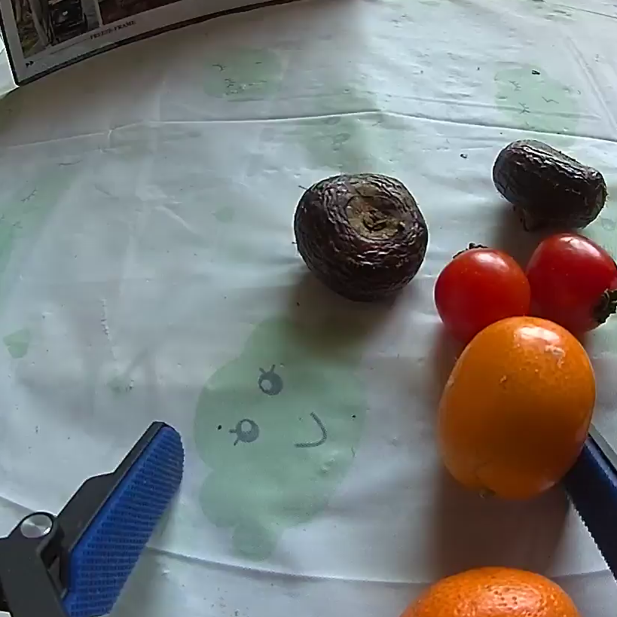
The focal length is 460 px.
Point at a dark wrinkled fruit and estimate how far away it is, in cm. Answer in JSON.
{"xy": [361, 227], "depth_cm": 12.8}
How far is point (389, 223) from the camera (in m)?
0.13
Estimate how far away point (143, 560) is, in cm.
9.5
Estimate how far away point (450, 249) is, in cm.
14.9
